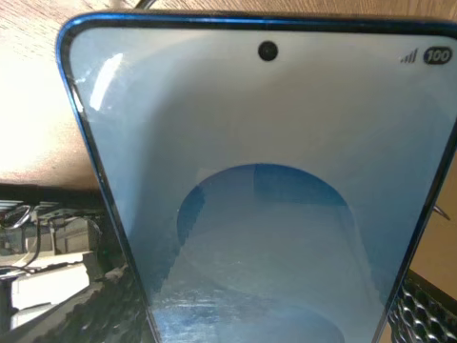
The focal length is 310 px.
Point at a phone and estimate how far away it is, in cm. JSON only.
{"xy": [273, 124], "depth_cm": 6.4}
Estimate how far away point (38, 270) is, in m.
0.478
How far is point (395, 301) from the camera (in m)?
0.092
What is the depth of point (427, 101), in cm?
6.0
